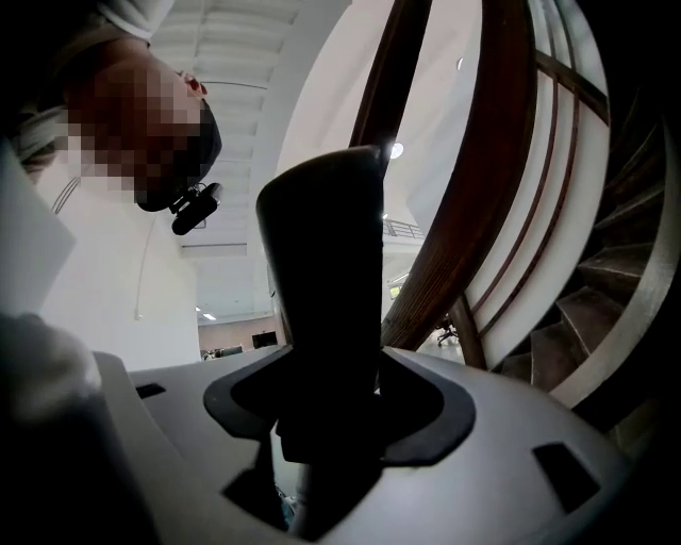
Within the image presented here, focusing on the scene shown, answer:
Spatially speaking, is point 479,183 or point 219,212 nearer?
point 479,183

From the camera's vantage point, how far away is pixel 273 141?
41.87 inches

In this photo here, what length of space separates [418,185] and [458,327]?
4.911ft

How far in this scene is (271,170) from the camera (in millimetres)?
1300

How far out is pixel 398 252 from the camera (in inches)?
163.67

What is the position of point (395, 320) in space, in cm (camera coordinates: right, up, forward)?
(5.7, -5.2, 15.6)

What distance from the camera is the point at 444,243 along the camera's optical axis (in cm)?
11.0

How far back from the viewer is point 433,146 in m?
1.31

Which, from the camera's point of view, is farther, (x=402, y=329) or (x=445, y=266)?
(x=402, y=329)

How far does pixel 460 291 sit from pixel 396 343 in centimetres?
8.4

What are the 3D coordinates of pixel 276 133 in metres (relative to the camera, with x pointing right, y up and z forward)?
(-0.512, 1.105, 1.010)

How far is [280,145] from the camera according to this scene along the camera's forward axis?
1.09 metres

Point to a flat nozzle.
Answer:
(319, 266)

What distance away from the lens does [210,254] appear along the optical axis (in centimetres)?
217.4

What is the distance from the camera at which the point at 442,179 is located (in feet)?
4.24

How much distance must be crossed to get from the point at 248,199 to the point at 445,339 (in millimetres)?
4066

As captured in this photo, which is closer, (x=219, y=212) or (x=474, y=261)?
(x=474, y=261)

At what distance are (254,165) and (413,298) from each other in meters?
1.76
